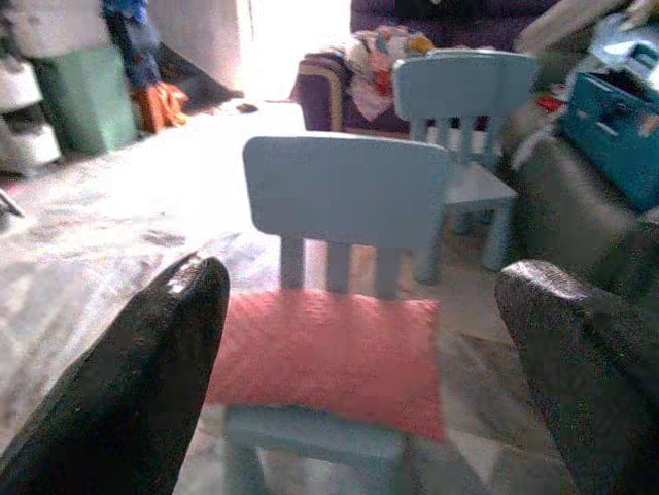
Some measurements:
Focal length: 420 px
Where along the depth axis is the point at [323, 357], counting from the camera? (in meters) Return JSON.

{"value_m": 0.650}

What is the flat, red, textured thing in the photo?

It looks like a piece of cloth or a thin mat.

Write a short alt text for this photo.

Gripper facing small chairs in a cluttered room

Checking: how far is the surface at [592, 321] from the surface at [570, 388]? (in meters) Return JSON.

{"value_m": 0.014}

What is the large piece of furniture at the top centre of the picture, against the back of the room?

A purple sofa

